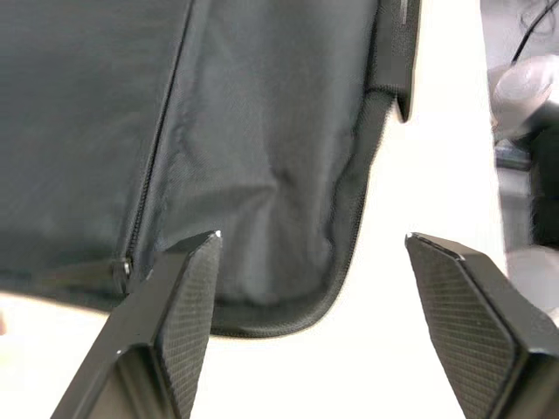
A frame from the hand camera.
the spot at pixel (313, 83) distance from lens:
19.1 cm
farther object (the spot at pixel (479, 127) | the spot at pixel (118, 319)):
The spot at pixel (479, 127)
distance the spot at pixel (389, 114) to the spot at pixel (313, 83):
4.6 cm
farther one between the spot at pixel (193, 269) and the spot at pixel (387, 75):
The spot at pixel (387, 75)
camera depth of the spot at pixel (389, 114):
18.6 cm
